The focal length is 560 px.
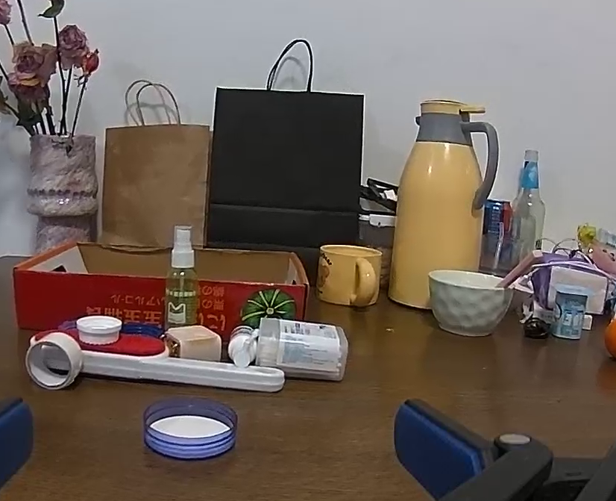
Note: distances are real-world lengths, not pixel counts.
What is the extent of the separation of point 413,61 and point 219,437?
0.851 m

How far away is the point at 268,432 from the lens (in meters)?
0.405

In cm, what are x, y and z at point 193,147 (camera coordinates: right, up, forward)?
(-20.0, 18.4, 96.2)

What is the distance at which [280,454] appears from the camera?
371 millimetres

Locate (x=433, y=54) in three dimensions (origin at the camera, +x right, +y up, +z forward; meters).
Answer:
(0.250, 0.372, 1.005)

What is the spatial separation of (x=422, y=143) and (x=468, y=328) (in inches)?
11.68

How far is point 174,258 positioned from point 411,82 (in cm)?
66.1

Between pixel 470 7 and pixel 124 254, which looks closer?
pixel 124 254

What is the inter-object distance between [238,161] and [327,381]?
1.660 ft

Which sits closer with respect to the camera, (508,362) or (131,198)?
(508,362)

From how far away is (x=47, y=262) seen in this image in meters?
0.655

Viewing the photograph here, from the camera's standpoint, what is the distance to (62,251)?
0.715 m

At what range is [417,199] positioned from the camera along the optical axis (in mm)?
818

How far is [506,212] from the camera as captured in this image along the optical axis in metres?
0.997

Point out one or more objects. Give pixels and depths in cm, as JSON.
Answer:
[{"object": "brown bag", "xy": [156, 181], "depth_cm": 96.2}, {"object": "mug", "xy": [348, 272], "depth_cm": 80.8}, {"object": "yellow thermos", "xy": [438, 201], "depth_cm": 80.0}, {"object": "beige cube", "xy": [192, 343], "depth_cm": 50.3}, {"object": "small white cap", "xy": [98, 330], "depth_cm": 46.3}, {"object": "red cardboard box", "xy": [133, 301], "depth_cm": 57.4}]

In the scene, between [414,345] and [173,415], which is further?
[414,345]

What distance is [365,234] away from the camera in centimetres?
94.0

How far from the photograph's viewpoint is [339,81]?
3.309 feet
